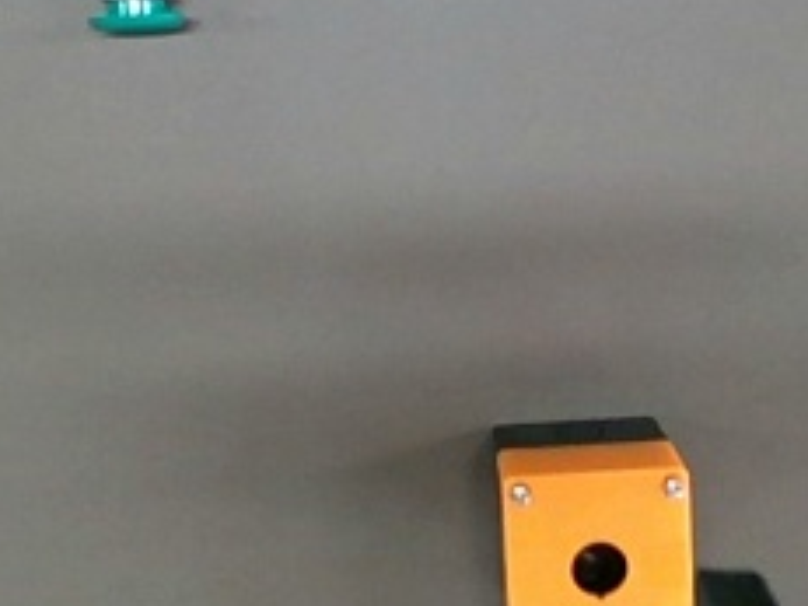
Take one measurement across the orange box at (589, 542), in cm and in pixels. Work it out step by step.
Physical span ≈ 7.2 cm
Edges: (505, 548), (690, 536)
Span in the image = √((690 - 505)² + (548 - 536)²) = 185 px
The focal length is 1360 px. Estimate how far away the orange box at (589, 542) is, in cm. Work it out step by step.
Distance from the camera = focal length · physical span / span in the image = 1360 · 7.2 / 185 = 52.9 cm
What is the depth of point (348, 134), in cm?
56.5
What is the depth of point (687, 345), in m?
0.574
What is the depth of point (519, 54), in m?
0.561
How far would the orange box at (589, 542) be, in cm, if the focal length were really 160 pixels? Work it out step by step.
Distance from the camera = focal length · physical span / span in the image = 160 · 7.2 / 185 = 6.2 cm
